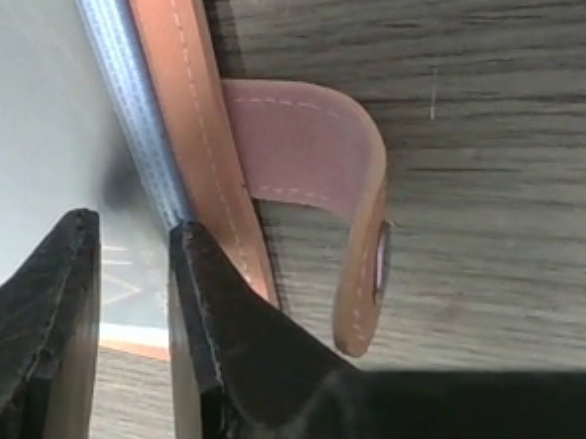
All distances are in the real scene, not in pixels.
range pixel (245, 6) to pixel (346, 16)	0.015 m
pixel (245, 6) depth value	0.125 m
pixel (398, 14) z distance from camera	0.117 m
spatial distance pixel (386, 215) to pixel (557, 275)	0.025 m
measured depth of pixel (557, 275)	0.132 m
measured distance pixel (439, 144) to pixel (531, 100)	0.014 m
depth of pixel (386, 215)	0.138 m
